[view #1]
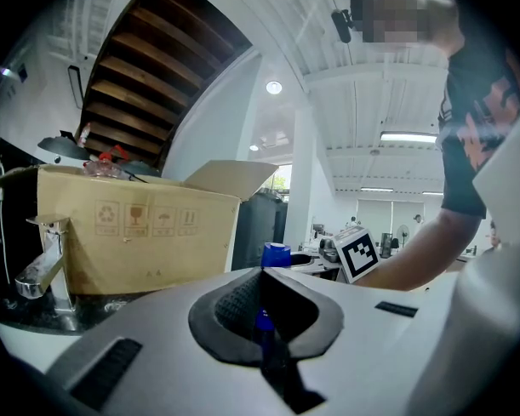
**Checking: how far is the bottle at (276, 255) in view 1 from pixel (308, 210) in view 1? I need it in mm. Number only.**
1207

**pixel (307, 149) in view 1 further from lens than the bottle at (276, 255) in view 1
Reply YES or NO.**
YES

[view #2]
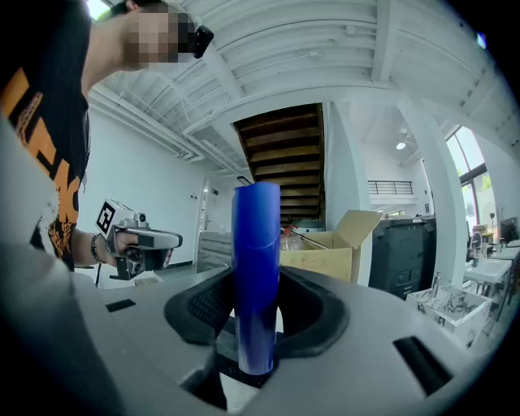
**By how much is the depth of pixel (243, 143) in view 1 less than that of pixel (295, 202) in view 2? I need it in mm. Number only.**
1865

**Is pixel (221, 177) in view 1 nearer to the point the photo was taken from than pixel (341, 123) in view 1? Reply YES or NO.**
YES

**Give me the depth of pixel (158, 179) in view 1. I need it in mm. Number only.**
625

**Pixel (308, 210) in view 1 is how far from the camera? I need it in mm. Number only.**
1323

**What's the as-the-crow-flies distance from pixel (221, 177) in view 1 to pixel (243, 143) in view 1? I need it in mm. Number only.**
314

